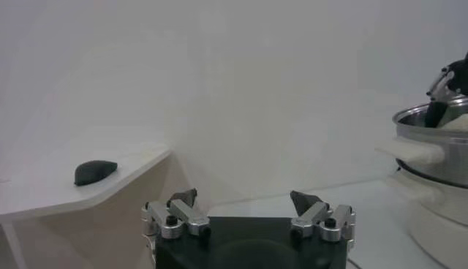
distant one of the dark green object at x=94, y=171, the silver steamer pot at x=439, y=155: the dark green object
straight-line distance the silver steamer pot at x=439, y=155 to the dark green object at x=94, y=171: 0.625 m
